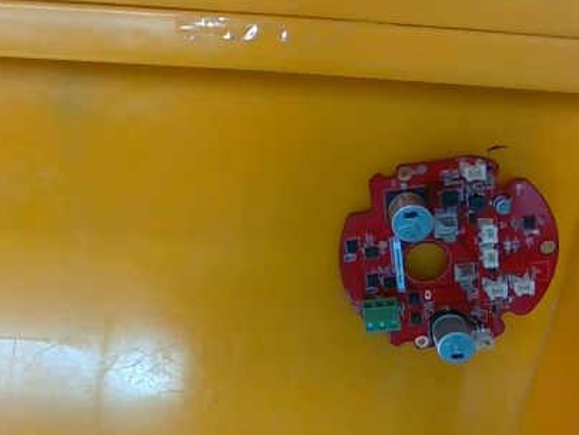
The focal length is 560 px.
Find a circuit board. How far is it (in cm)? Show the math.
Location: (495, 251)
Edge pixels: (362, 211), (539, 300)
Size in the image = √((539 − 362)² + (300 − 211)²) = 198 px
Physical size ≈ 8.6 cm
Distance from the camera = focal length × physical size ÷ size in the image = 560 × 8.6 ÷ 198 = 24.3 cm
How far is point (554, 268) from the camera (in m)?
0.238
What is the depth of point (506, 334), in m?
0.268
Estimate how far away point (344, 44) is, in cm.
15.6
